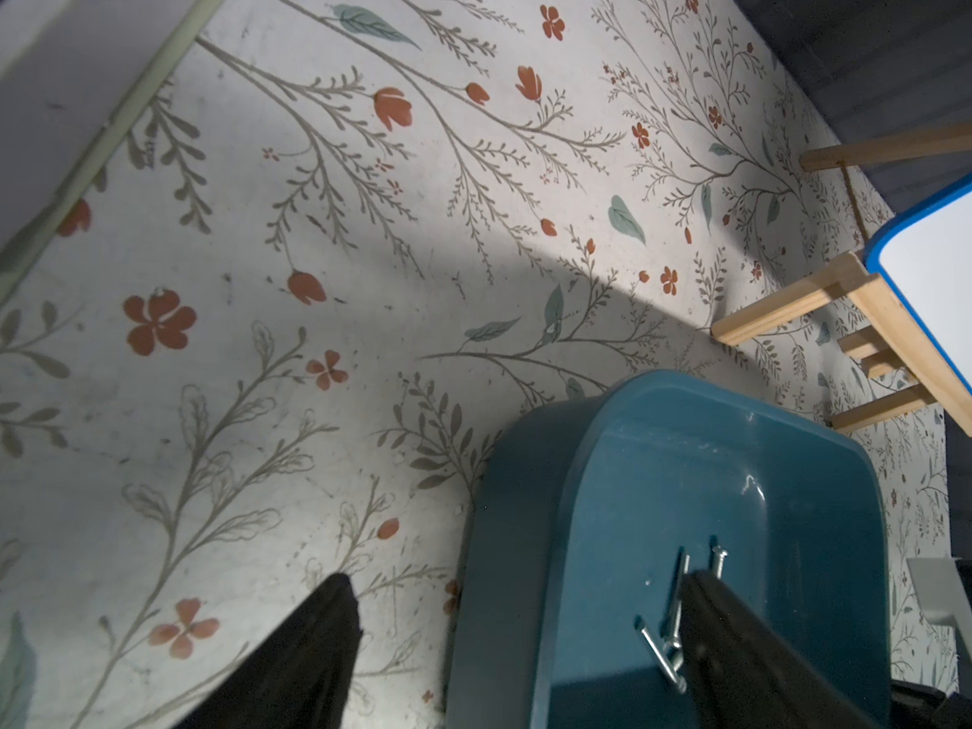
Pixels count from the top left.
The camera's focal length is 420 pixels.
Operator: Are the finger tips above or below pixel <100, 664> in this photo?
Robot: Above
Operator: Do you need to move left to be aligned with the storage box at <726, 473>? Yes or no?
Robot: No
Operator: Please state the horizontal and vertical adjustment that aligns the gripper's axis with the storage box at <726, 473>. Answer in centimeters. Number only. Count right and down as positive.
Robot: (12.7, 8.2)
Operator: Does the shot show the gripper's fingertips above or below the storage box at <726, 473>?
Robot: Below
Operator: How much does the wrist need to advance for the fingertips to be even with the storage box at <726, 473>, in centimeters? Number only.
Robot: 13.0
